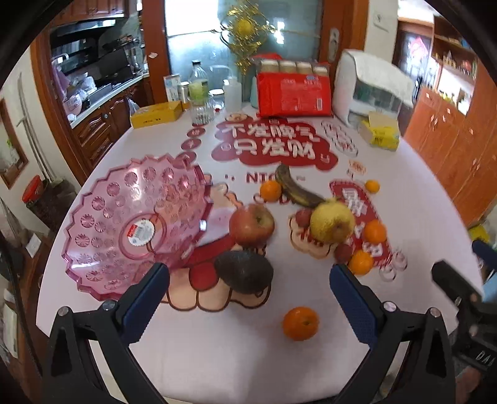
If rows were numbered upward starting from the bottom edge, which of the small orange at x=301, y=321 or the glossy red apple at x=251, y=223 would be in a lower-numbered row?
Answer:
the small orange
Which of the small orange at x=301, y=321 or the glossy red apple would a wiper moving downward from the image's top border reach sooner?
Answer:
the glossy red apple
